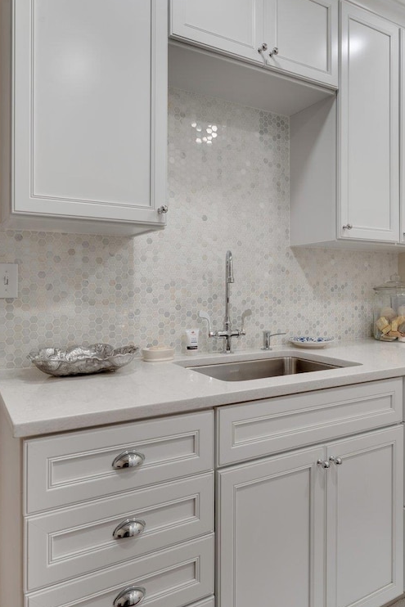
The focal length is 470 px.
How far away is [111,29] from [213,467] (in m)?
1.37

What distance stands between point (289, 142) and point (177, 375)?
140 centimetres

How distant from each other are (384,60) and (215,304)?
4.75 feet

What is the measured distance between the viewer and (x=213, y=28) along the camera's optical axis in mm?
1649

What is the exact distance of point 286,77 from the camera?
6.10 feet

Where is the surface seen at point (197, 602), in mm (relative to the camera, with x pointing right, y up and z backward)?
(-11, -814, -1326)

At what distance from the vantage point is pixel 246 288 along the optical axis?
7.21 ft

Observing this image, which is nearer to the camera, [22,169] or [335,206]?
[22,169]

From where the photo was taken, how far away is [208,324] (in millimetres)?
2070

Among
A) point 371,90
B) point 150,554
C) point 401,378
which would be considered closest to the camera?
point 150,554

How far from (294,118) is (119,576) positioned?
205 cm

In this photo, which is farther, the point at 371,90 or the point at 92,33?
the point at 371,90

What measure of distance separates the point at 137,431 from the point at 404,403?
112cm

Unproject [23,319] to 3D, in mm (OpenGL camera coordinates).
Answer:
(-636, -54, -1702)

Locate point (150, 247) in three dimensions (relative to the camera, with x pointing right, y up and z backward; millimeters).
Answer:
(-212, 234, -1938)

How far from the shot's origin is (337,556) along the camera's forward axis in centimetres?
162

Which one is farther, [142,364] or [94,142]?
[142,364]

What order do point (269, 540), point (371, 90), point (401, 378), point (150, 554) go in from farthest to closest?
1. point (371, 90)
2. point (401, 378)
3. point (269, 540)
4. point (150, 554)

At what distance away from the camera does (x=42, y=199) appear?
1.38 metres

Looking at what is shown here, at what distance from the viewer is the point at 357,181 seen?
212 centimetres

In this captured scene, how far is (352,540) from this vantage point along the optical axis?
65.5 inches

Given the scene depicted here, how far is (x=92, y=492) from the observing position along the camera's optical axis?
3.78 ft

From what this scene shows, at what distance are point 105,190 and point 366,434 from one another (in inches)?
49.1
